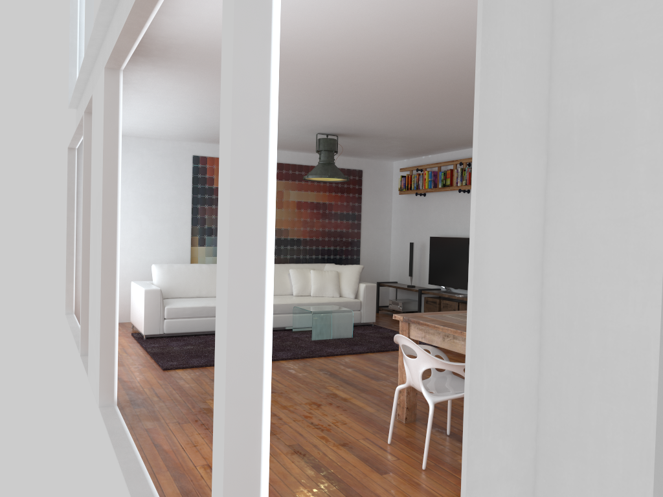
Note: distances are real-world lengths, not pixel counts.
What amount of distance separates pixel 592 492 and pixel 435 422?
3.59m

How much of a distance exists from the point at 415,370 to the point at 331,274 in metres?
4.64

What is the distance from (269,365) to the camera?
129cm

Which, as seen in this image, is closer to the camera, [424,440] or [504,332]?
[504,332]

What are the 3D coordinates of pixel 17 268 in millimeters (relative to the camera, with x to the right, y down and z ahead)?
(-4504, 284, 8244)

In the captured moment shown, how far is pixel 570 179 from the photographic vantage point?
57 cm

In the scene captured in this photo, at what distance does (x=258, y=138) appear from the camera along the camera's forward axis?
4.13 ft

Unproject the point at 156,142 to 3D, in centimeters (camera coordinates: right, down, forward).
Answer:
(-240, -145, 785)

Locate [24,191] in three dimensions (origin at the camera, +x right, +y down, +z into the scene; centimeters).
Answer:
(-448, -83, 838)

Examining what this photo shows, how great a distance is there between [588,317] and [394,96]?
15.6 feet

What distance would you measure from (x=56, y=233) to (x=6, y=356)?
75.3 inches

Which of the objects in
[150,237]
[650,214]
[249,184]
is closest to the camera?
[650,214]

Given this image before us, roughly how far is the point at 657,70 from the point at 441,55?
11.8 ft

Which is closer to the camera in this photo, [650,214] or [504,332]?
[650,214]

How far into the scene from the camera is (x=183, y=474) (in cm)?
301

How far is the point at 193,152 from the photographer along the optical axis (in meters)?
8.09

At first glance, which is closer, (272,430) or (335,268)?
(272,430)

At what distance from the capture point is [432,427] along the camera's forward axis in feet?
12.7

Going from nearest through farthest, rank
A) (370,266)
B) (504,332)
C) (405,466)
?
1. (504,332)
2. (405,466)
3. (370,266)

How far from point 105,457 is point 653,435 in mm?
8536

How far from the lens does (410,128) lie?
6571mm

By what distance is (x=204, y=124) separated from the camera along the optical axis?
668 cm

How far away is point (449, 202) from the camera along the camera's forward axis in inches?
328
